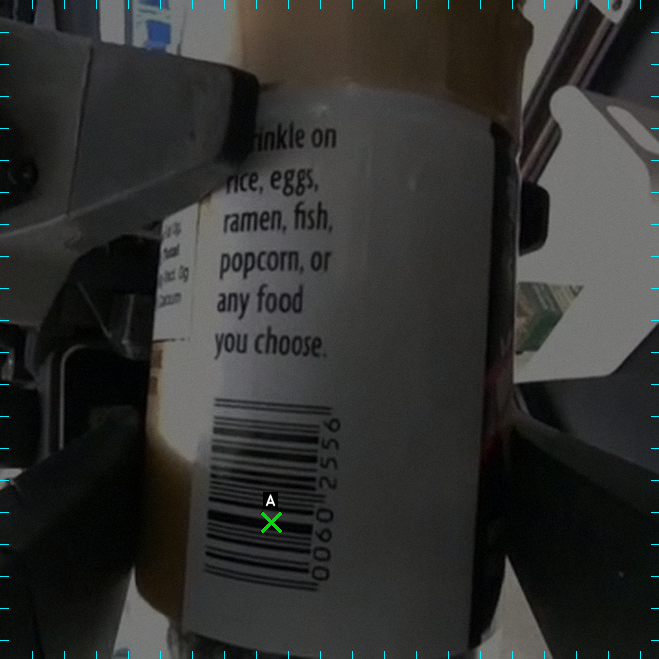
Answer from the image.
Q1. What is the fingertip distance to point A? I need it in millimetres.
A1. 35 millimetres.

